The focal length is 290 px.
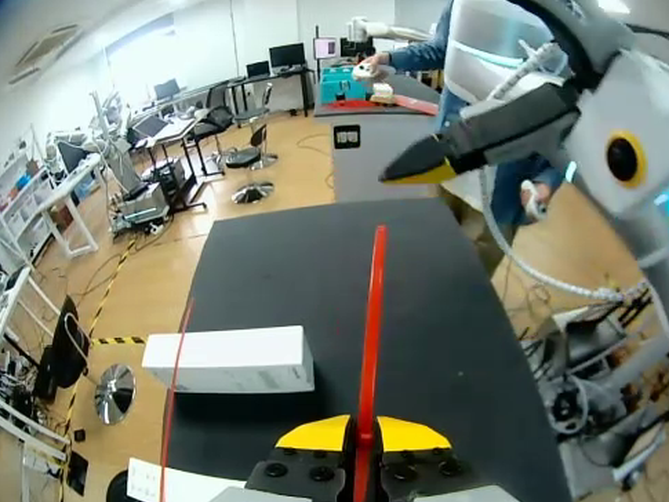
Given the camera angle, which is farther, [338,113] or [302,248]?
[338,113]

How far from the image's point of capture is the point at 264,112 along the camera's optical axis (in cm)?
248.9

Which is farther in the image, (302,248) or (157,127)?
(157,127)

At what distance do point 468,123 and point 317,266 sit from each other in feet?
1.736

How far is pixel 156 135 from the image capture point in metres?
1.919

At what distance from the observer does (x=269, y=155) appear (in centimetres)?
310.6

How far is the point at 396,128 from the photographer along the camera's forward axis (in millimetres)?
1610

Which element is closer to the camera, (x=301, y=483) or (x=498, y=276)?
(x=301, y=483)

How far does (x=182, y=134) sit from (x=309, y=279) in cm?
197.5

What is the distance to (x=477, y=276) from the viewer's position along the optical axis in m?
0.596

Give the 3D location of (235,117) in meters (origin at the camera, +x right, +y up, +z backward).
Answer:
(-0.973, 1.302, -2.508)

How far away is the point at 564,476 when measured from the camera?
0.826ft

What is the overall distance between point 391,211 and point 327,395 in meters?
0.527

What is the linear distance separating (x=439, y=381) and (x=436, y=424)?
0.077m

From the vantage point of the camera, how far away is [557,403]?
31.65 inches

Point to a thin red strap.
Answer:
[373, 312]

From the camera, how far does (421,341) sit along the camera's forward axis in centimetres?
49.3

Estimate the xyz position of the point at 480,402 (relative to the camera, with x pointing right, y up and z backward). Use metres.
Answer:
(0.239, -0.246, -0.391)
